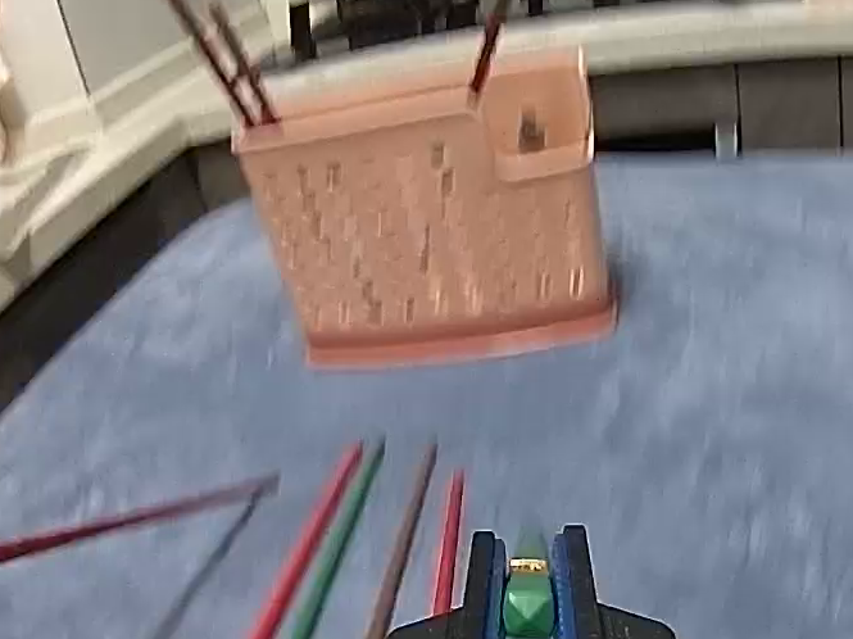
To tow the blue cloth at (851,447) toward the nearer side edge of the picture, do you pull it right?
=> Yes
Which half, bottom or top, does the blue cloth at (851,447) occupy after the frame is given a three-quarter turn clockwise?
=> Top
